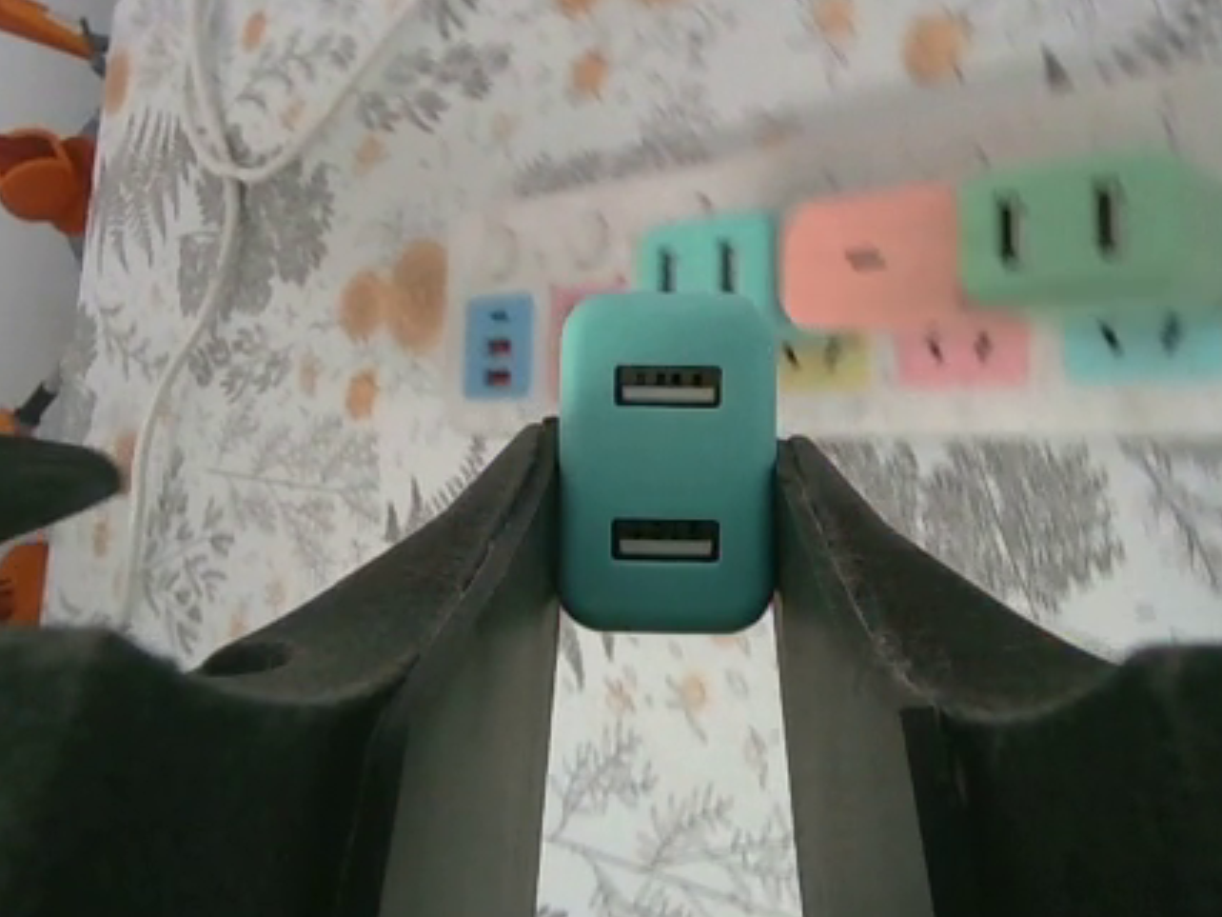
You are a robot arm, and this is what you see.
Query: In this image, is the teal plug at x=666, y=438 narrower than 0.01 metres?
Result: No
Query: How far away does the teal plug at x=666, y=438 sit from the point where this was shot? Tell me briefly.
Result: Measured from the camera, the teal plug at x=666, y=438 is 0.130 metres away.
Query: How long is the teal plug at x=666, y=438 physically? Tell me briefly.
Result: From one end to the other, the teal plug at x=666, y=438 is roughly 0.039 metres.
